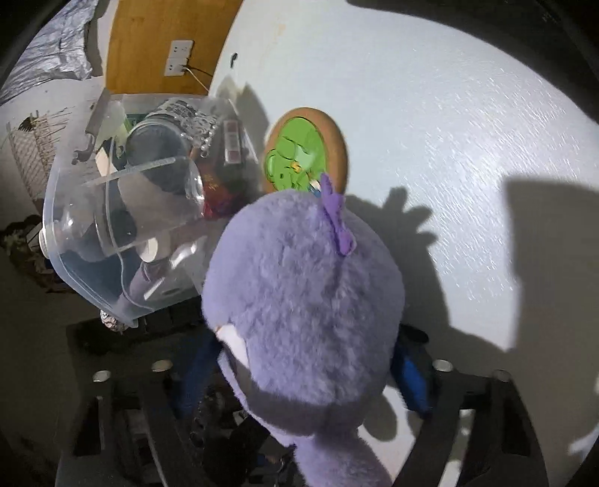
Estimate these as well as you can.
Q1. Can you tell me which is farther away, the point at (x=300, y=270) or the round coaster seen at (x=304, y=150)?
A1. round coaster seen at (x=304, y=150)

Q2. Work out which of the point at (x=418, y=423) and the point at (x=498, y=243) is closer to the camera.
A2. point at (x=498, y=243)

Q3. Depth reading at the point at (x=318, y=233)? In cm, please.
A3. 8.5

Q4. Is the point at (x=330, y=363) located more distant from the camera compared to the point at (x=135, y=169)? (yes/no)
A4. no

